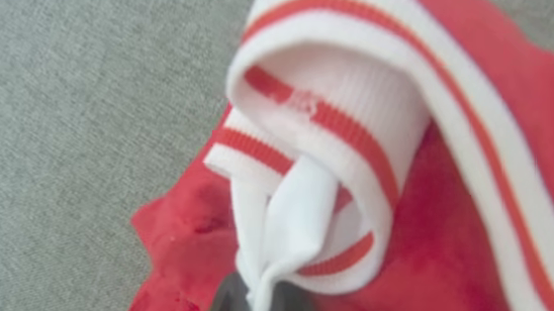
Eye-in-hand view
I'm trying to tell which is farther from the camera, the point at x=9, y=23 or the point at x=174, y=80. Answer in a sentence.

Between the point at x=9, y=23 and the point at x=174, y=80, the object deeper in the scene is the point at x=9, y=23.

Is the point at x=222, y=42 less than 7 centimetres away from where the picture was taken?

No.

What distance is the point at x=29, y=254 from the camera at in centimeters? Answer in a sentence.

From the lens, the point at x=29, y=254 is about 15.8 centimetres away.

